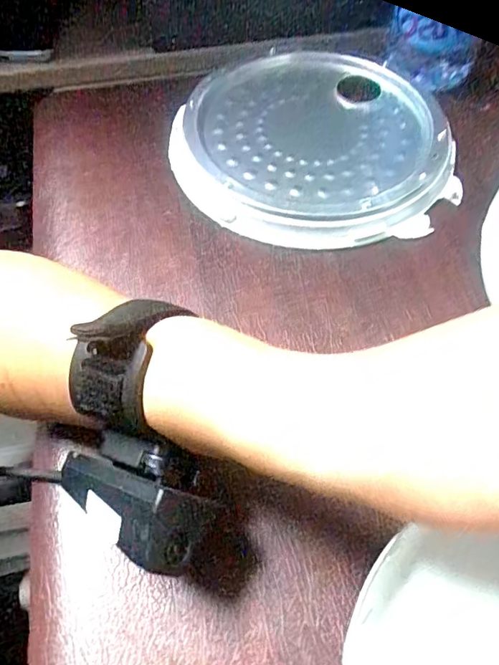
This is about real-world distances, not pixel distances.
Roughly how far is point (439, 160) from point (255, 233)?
0.451 ft

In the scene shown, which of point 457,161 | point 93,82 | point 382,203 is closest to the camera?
point 382,203

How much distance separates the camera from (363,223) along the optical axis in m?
0.345

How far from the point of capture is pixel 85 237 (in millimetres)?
358

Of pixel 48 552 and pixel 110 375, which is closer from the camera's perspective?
pixel 110 375

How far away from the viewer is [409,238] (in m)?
0.355

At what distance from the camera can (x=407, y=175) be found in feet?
1.178

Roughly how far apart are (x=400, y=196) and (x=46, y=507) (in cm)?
28.0

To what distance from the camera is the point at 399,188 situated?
351 mm

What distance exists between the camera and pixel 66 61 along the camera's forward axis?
42.6cm

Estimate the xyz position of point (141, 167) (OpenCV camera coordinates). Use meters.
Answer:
(-0.080, -0.123, 0.397)

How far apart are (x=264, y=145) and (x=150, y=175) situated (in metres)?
0.086

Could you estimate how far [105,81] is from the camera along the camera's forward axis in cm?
47.1

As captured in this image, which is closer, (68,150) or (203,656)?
(203,656)

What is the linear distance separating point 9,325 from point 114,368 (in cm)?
8.6

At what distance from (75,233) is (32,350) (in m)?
0.140

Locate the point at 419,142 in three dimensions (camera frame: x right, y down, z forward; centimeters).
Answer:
(12.3, -13.6, 38.3)

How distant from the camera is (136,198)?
379mm

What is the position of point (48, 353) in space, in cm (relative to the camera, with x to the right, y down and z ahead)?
(-9.1, 1.0, 24.1)

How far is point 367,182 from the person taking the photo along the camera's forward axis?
1.192ft

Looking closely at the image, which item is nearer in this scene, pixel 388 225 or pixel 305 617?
pixel 305 617

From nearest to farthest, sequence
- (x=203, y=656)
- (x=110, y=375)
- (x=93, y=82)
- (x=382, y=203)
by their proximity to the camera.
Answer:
(x=110, y=375), (x=203, y=656), (x=382, y=203), (x=93, y=82)

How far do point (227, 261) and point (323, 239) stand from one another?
6.5 cm
